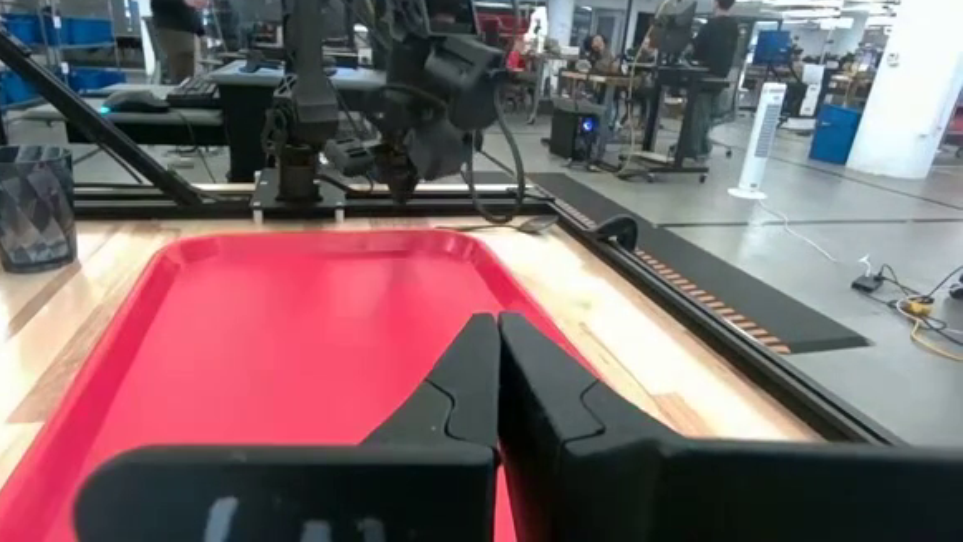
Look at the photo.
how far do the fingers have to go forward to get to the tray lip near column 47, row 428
about 140mm
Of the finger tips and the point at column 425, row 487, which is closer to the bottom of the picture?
the point at column 425, row 487
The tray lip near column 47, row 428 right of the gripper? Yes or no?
no
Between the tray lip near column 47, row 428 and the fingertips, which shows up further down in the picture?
the tray lip near column 47, row 428
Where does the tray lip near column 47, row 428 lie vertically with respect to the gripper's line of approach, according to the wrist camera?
138mm down
